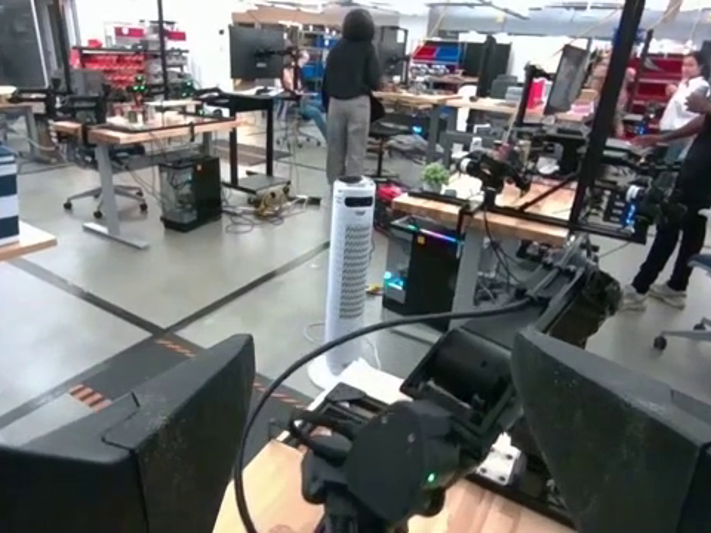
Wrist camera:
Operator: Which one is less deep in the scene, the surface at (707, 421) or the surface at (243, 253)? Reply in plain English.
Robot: the surface at (707, 421)
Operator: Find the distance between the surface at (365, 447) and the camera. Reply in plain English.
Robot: 0.35 m or so.
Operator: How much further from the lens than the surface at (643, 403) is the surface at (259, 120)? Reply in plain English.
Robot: Close to 5.71 m.
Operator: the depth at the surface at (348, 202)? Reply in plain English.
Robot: It's 1.83 m away.
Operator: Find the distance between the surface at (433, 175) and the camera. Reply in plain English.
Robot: The surface at (433, 175) sits about 2.63 m away.
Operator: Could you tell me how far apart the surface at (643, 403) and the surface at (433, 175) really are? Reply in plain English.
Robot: I get 2.64 m.
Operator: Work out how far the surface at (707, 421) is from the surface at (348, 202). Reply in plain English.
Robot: The distance is about 1.78 m.
